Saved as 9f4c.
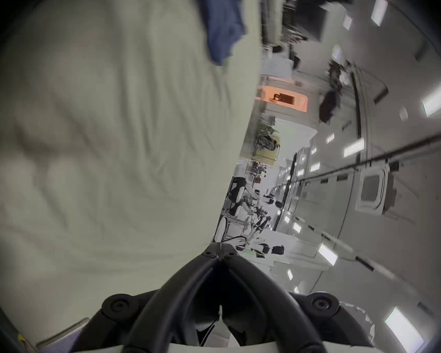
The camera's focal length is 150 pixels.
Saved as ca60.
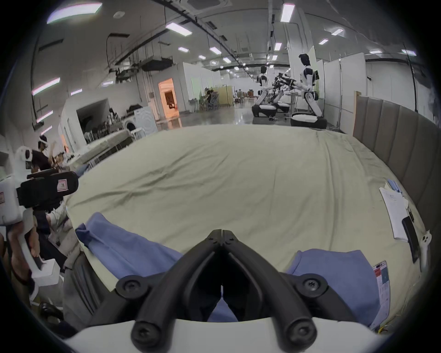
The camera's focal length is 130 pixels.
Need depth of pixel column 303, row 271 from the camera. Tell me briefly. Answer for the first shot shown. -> 607.2 centimeters.
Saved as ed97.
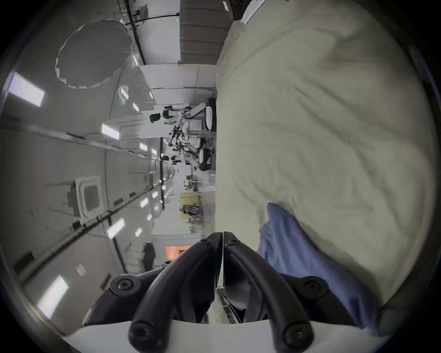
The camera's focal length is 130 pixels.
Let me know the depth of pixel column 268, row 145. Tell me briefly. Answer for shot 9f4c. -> Around 695.5 centimeters.
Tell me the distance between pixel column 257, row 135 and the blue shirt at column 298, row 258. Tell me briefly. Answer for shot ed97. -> That's roughly 33.4 centimeters.
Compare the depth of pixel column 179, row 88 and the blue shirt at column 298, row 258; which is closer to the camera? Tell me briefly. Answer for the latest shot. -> It looks like the blue shirt at column 298, row 258 is nearer.
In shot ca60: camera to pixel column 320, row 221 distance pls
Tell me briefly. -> Maybe 21.8 centimeters.
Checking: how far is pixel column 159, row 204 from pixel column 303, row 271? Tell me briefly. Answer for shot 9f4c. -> Somewhere around 899.5 centimeters.
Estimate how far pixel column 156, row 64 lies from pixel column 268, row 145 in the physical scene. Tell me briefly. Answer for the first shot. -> It's about 737.5 centimeters.
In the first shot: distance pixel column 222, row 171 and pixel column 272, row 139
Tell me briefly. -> Around 686.5 centimeters, point to point.
